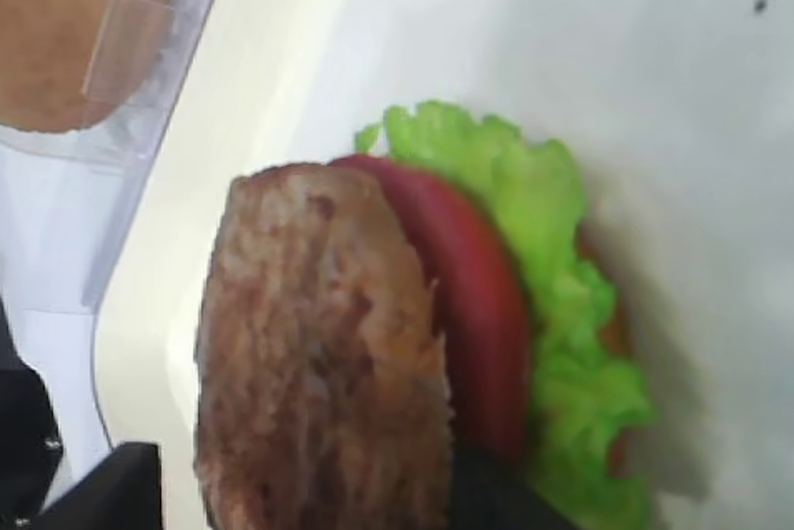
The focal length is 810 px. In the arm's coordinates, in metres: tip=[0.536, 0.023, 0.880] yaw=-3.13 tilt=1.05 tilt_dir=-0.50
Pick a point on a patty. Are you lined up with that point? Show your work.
Patty: pixel (320, 497)
Where the gripper would land if it went straight down: (333, 484)
Error right in the image ≈ -0.003 m
Error up in the image ≈ -0.002 m
Image right, in the arm's axes = (cos(yaw), sin(yaw)) = (cos(-3.13), sin(-3.13)) = (-1.000, -0.012)
Image up, in the arm's axes = (-sin(yaw), cos(yaw)) = (0.012, -1.000)
Move = error right * image right + error up * image up = -0.003 * (-1.000, -0.012) + (-0.002) * (0.012, -1.000) = (0.003, 0.002) m
Goal = tip + move = (0.536, 0.023) + (0.003, 0.002) = (0.539, 0.025) m
Distance to move = sqrt(0.003^2 + 0.002^2) = 0.004 m
Lined up (within 0.02 m)? 0.004 < 0.02, so yes
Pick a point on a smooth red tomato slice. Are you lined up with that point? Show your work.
Smooth red tomato slice: pixel (478, 320)
Where the gripper would land if it went straight down: (333, 484)
Error right in the image ≈ 0.009 m
Error up in the image ≈ 0.026 m
Image right, in the arm's axes = (cos(yaw), sin(yaw)) = (cos(-3.13), sin(-3.13)) = (-1.000, -0.012)
Image up, in the arm's axes = (-sin(yaw), cos(yaw)) = (0.012, -1.000)
Move = error right * image right + error up * image up = 0.009 * (-1.000, -0.012) + 0.026 * (0.012, -1.000) = (-0.009, -0.026) m
Goal = tip + move = (0.536, 0.023) + (-0.009, -0.026) = (0.527, -0.003) m
Distance to move = sqrt((-0.009)^2 + (-0.026)^2) = 0.028 m
Lined up (within 0.02 m)? 0.028 >= 0.02, so no
